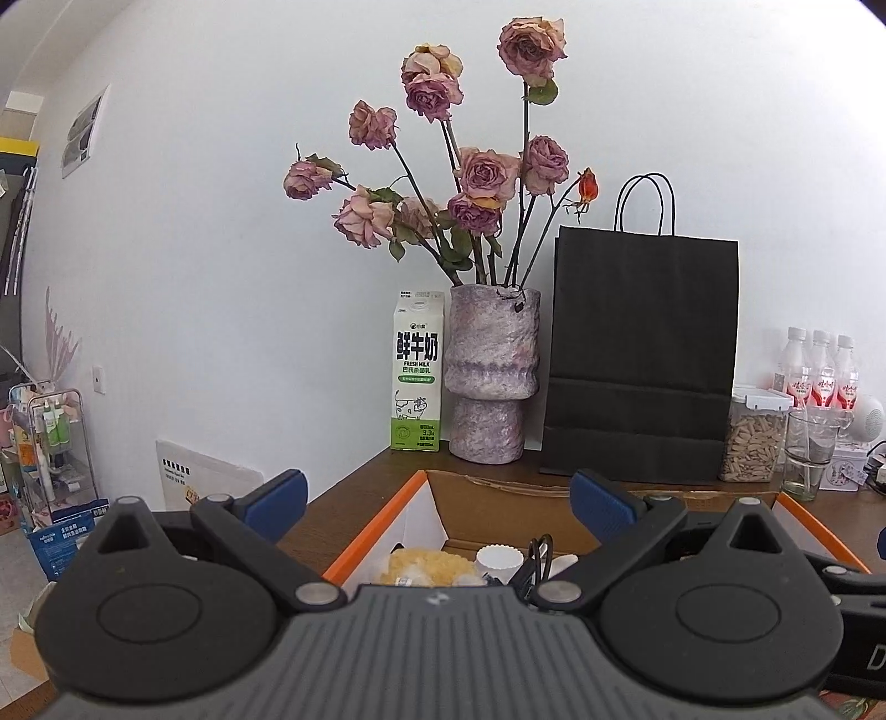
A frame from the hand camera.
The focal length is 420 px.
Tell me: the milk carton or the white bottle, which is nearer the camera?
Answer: The white bottle
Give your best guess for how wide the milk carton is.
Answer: ~0.071 metres
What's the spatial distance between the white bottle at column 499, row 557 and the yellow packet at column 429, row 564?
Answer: ~0.156 metres
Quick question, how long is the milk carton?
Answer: ~0.234 metres
